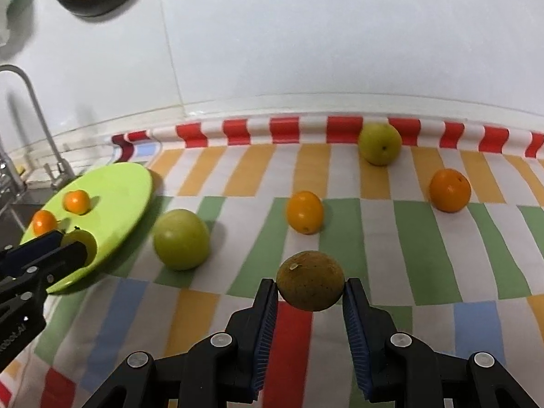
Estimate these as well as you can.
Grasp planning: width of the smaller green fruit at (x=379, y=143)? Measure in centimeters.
5 cm

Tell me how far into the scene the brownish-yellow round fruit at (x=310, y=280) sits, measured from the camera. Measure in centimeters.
11 cm

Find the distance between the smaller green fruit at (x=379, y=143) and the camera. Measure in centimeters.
29 cm

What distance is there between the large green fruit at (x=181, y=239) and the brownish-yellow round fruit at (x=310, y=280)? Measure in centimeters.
13 cm

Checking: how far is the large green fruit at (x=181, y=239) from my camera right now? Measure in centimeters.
20 cm

